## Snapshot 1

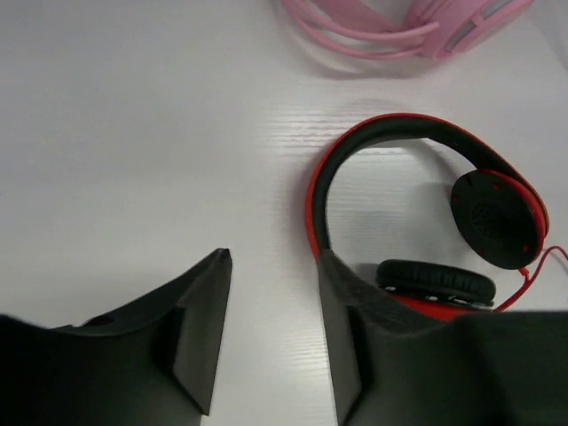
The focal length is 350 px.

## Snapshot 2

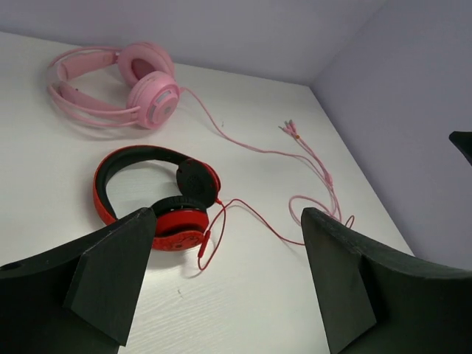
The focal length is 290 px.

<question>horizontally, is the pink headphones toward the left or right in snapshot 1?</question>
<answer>Right.</answer>
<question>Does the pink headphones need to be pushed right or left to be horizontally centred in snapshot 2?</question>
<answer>Right.</answer>
